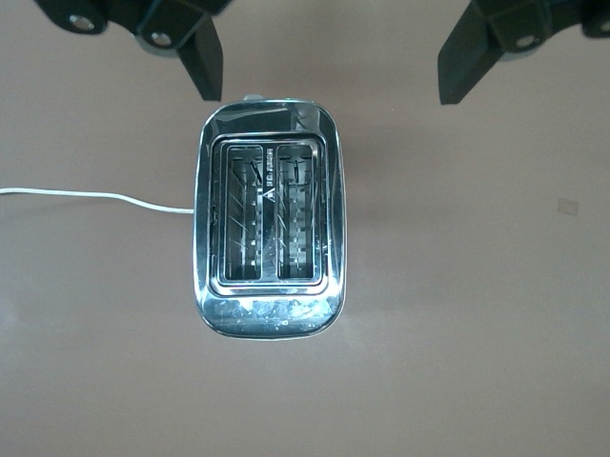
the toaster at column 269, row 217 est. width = 15.7 cm.
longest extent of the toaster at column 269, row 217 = 25.0 cm.
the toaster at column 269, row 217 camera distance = 37.6 cm.
